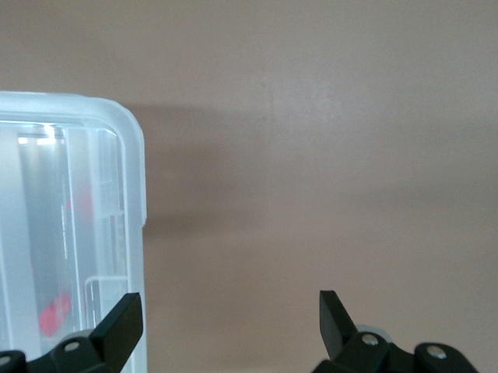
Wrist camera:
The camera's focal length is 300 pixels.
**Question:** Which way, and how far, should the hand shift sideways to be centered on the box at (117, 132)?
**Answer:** Roughly 9.9 cm to the left for the box at (117, 132).

